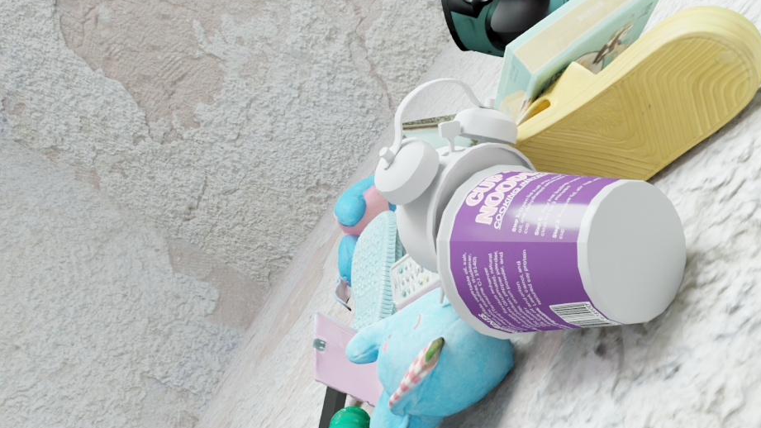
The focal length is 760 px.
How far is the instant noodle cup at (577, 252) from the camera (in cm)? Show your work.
Edges: (437, 252), (685, 252)
True span ~ 15.8 cm
Span in pixels = 685 - 437 = 248 px
Depth = focal length * true span / span in pixels = 760 * 15.8 / 248 = 48.4 cm
